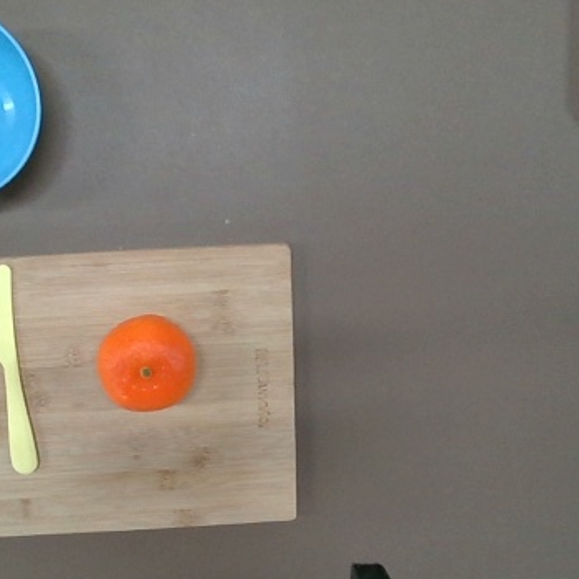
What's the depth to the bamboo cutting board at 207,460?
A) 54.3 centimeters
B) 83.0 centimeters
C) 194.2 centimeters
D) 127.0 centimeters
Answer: A)
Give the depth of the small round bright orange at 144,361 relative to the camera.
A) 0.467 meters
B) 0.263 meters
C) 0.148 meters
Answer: A)
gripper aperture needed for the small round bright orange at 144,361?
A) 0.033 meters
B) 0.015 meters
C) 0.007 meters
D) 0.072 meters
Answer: D)
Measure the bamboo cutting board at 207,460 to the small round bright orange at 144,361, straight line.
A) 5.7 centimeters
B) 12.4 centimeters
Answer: B)
